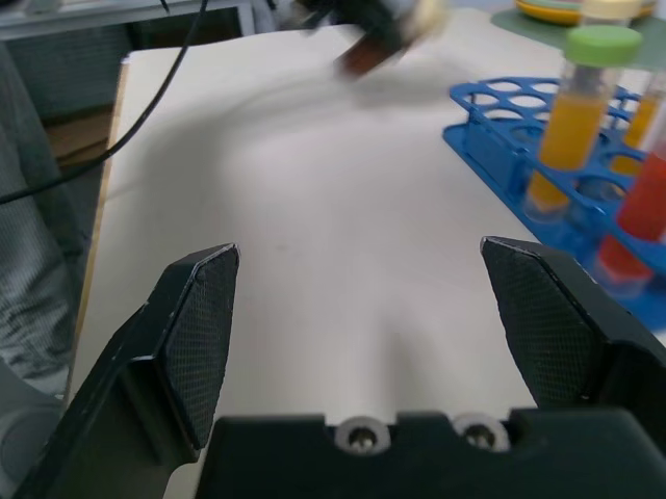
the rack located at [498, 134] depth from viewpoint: 11.1 inches.
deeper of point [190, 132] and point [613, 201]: Point [190, 132].
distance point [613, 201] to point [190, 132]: 13.8 inches.
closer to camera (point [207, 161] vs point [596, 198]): Point [596, 198].
